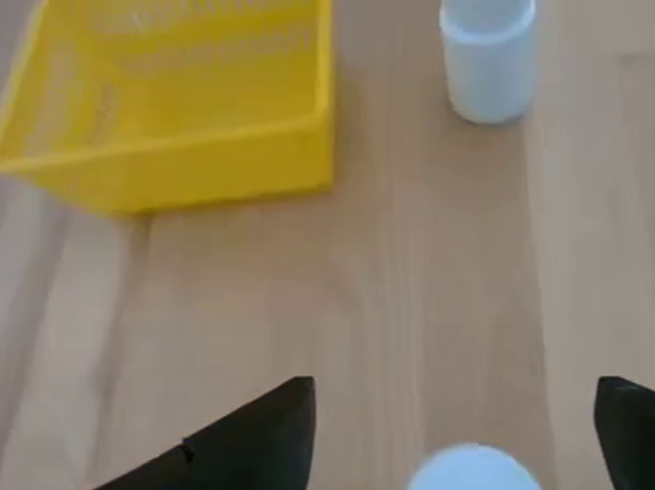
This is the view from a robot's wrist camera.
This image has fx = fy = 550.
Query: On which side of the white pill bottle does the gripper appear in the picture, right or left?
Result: left
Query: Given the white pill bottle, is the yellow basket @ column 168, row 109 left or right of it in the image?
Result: left
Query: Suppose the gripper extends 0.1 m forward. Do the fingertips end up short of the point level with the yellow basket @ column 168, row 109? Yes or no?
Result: yes
